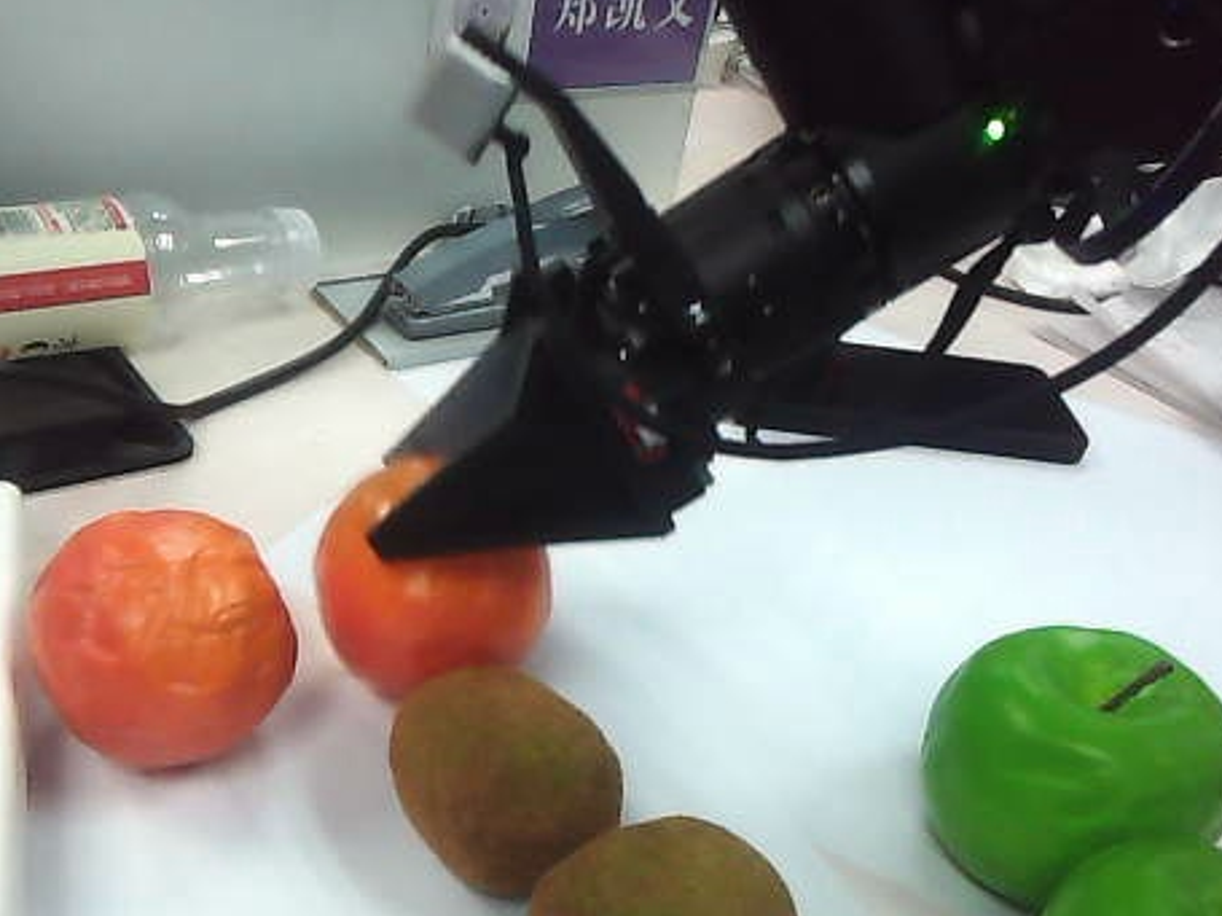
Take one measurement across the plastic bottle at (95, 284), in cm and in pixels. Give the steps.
Physical span ≈ 6.2 cm
Endpoints: (86, 199), (102, 346)
Span in the image = √((102 − 86)² + (346 − 199)²) = 148 px
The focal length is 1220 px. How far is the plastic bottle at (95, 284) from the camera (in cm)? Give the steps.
Distance from the camera = focal length × physical span / span in the image = 1220 × 6.2 / 148 = 51.1 cm
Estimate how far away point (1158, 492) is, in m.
0.56
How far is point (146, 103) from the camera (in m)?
0.56
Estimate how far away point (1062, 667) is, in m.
0.34
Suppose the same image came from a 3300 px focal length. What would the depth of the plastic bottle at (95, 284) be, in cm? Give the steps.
Distance from the camera = focal length × physical span / span in the image = 3300 × 6.2 / 148 = 138.2 cm
